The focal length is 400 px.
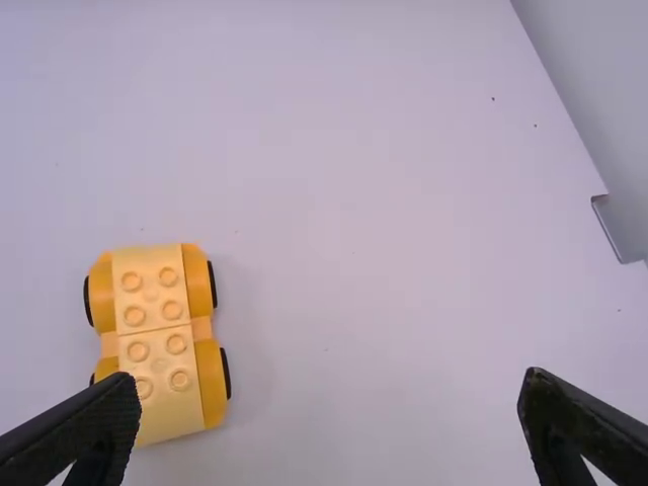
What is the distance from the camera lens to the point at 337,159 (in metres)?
0.288

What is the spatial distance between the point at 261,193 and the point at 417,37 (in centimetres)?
22.8

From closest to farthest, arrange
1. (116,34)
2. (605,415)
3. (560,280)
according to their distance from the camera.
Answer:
(605,415), (116,34), (560,280)

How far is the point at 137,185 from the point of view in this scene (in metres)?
0.238

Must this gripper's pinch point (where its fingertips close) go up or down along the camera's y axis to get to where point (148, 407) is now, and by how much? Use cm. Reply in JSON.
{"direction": "down", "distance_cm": 3.3}

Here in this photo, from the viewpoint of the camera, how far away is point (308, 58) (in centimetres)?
31.4

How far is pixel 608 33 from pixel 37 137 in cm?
47.5

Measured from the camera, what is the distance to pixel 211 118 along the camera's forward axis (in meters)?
0.269

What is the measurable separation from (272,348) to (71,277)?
0.115 metres

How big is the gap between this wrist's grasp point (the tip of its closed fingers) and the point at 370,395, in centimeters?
15.1

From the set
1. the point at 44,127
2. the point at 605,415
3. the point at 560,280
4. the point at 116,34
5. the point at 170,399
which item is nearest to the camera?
the point at 605,415

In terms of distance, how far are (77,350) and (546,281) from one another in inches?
12.45

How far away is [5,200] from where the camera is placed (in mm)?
214

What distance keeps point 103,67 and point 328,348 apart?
0.766 ft

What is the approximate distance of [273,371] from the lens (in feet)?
0.733

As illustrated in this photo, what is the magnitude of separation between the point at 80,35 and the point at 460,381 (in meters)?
0.338

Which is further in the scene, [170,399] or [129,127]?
[129,127]

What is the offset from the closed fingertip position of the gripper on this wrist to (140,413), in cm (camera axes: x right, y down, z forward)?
(-4.7, 0.6, 0.3)

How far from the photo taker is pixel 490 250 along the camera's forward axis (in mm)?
300

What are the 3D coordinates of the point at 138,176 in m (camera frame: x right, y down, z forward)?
(-0.114, -0.043, 0.240)

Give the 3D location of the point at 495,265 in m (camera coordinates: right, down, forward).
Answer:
(0.127, 0.014, 0.296)

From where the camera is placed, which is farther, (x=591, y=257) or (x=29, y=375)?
(x=591, y=257)

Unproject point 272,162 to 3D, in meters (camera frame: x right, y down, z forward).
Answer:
(-0.036, -0.058, 0.271)

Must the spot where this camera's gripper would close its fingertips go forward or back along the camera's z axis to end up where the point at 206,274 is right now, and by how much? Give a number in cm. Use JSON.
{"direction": "forward", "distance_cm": 10.6}

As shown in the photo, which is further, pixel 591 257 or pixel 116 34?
pixel 591 257

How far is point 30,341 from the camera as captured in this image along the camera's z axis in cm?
19.5

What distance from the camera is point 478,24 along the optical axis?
400 millimetres
